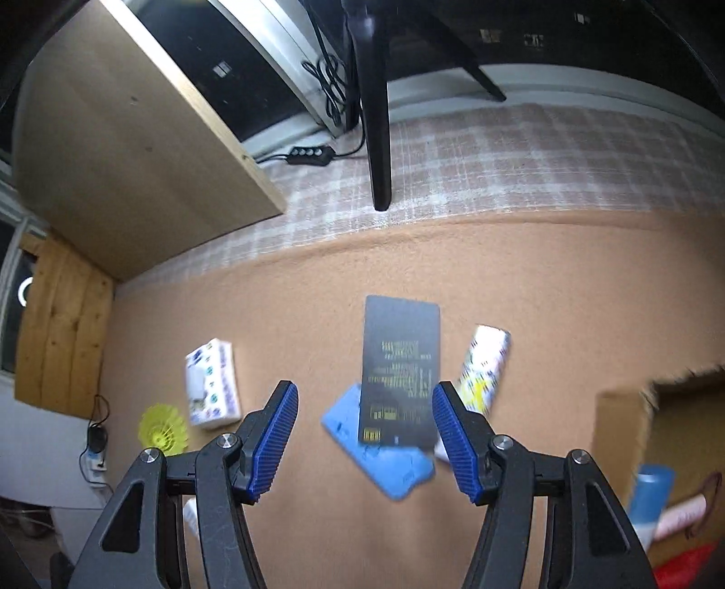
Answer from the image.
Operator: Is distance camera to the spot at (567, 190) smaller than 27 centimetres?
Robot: yes
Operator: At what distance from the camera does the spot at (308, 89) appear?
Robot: 21 centimetres
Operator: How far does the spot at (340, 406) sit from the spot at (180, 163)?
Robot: 28 centimetres
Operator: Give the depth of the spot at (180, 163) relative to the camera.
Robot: 21 centimetres
